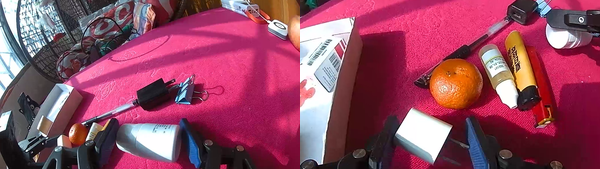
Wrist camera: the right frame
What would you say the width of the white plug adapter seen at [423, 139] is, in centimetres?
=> 2.7 cm
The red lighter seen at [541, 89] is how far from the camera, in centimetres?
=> 12.2 cm
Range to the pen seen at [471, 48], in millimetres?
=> 169 mm
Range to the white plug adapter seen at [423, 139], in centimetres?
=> 9.3 cm
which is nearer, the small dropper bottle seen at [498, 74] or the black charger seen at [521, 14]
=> the small dropper bottle
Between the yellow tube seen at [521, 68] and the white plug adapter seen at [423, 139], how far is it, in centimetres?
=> 9.7 cm
